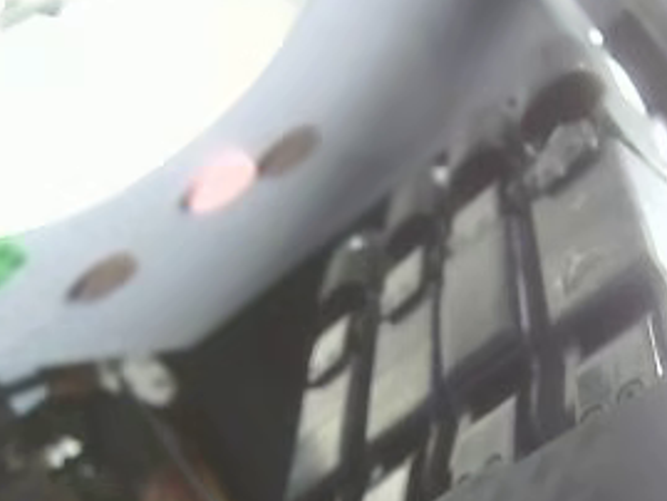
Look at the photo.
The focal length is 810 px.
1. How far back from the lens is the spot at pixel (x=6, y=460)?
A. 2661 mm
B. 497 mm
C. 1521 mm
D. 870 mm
A.
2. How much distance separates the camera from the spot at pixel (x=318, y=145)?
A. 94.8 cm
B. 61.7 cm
B.
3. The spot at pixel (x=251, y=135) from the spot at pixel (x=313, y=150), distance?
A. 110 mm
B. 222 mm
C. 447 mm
A.
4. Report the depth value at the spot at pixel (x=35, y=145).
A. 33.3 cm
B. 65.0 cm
A.
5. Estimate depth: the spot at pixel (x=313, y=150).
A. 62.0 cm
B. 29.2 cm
A.
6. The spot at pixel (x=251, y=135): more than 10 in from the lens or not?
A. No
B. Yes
B.
